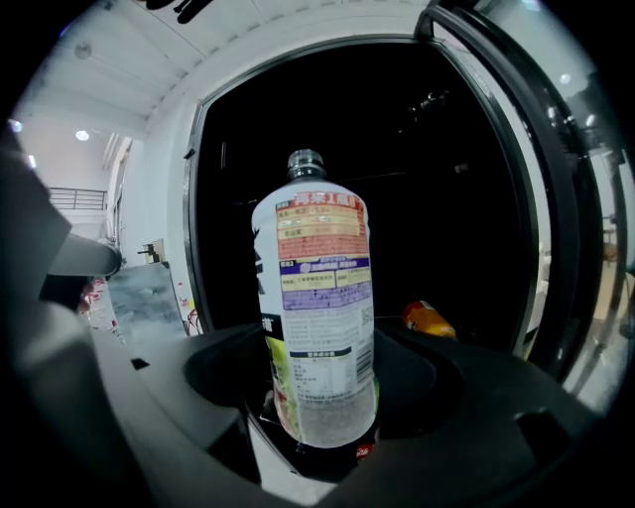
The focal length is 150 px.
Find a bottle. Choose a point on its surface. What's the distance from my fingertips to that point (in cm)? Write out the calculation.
Where the fingertips would meet: pixel (308, 321), depth ≈ 10.7 cm
Bottle: pixel (310, 226), depth ≈ 6.7 cm
Forward = object depth − fingertip depth = 6.7 − 10.7 = -4.0 cm
Right of the fingertips ≈ 0.4 cm
Down from the fingertips ≈ -6.4 cm
Total distance = √(forward² + right² + down²) = √((-4.0)² + 0.4² + (-6.4)²) = 7.6 cm
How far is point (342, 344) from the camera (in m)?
0.064
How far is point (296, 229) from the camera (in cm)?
6.7
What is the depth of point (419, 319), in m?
0.204
